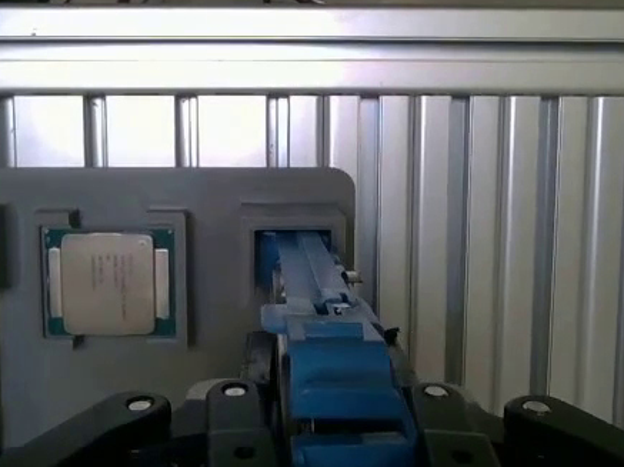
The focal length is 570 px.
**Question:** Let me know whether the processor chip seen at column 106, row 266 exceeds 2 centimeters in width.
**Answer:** yes

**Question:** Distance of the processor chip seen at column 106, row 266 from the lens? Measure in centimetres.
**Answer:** 22.6

